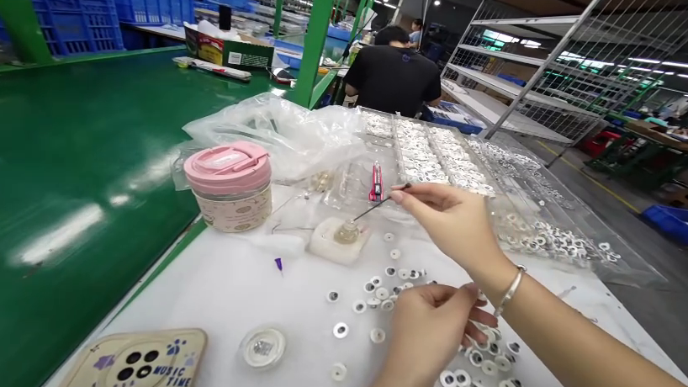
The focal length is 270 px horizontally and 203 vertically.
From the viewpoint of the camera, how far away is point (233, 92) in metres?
1.094

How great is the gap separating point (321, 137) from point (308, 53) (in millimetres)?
355

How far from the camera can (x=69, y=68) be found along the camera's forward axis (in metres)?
0.862

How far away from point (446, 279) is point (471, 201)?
193 mm

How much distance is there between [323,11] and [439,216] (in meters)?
0.622

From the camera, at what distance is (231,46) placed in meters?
0.936

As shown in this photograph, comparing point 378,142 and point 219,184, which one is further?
point 378,142

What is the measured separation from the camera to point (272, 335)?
0.288 m

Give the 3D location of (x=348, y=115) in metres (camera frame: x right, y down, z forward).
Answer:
(0.008, -0.199, 0.489)

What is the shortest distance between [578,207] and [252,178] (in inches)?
30.31

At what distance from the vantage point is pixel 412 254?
0.397 meters

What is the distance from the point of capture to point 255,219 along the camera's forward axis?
1.199 feet

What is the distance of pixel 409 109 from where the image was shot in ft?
3.994

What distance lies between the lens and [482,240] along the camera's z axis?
0.228m

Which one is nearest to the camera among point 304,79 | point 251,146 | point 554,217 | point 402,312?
point 402,312

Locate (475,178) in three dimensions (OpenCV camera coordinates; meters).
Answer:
(0.279, -0.042, 0.536)

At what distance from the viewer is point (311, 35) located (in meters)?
0.542

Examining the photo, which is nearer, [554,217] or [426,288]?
[426,288]

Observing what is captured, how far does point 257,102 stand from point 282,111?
5.1cm

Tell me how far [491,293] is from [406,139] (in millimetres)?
480

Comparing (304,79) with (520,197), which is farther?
(304,79)

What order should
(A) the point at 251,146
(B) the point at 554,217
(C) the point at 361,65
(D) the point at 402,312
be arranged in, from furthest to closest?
1. (C) the point at 361,65
2. (B) the point at 554,217
3. (A) the point at 251,146
4. (D) the point at 402,312

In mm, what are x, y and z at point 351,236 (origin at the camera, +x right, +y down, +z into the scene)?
(11, 69, 357)
